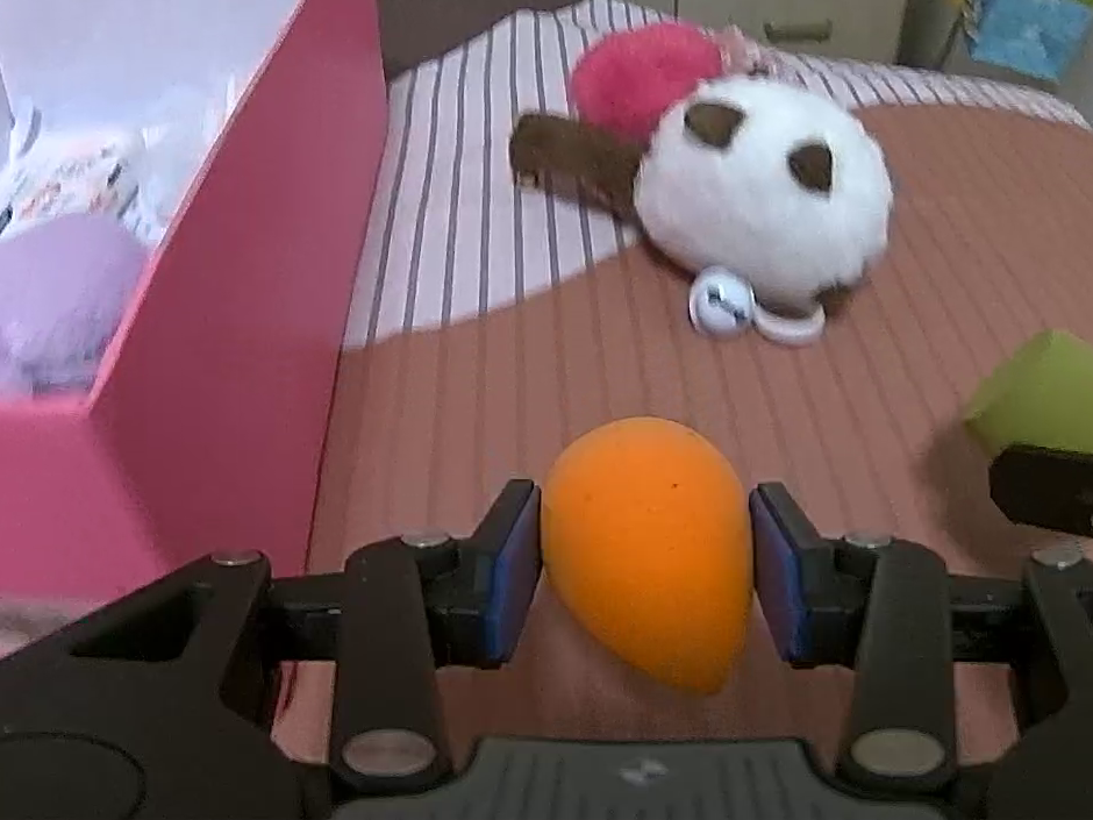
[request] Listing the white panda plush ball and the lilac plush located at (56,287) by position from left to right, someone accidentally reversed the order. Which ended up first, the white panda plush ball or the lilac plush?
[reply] the white panda plush ball
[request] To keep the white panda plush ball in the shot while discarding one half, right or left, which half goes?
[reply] left
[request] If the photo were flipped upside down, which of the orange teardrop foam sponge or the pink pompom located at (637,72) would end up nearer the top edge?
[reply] the orange teardrop foam sponge
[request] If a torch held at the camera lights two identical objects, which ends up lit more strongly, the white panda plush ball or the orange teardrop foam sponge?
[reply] the orange teardrop foam sponge
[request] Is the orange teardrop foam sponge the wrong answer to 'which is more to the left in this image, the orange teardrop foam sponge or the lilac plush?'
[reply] yes
